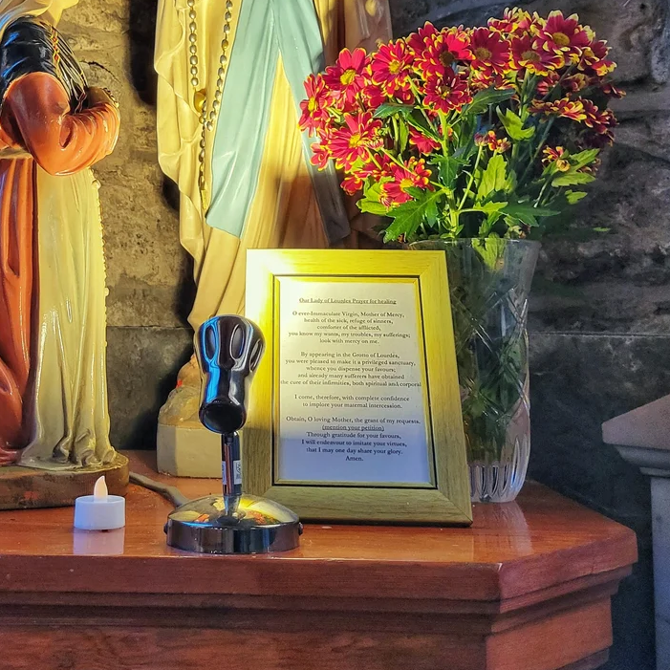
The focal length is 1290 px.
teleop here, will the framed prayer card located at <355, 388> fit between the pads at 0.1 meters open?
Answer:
no
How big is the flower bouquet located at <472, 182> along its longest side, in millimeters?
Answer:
406 millimeters
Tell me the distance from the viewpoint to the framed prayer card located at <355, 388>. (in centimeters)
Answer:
103.5 centimeters
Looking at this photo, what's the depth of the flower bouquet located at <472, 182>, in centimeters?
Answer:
110.9 centimeters
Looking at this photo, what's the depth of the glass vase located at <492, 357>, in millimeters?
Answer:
1093 millimeters
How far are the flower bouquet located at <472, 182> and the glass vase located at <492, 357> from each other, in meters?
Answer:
0.150 meters
